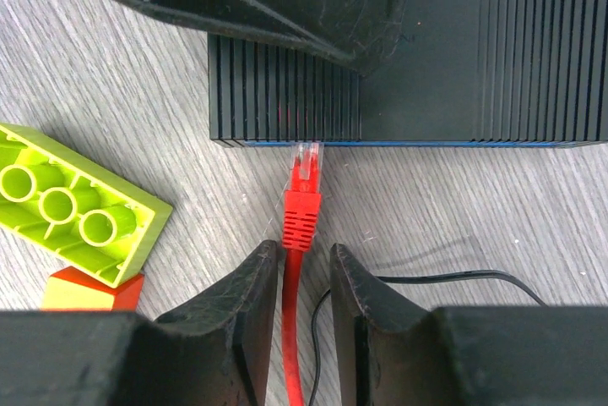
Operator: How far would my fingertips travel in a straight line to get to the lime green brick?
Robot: 0.098 m.
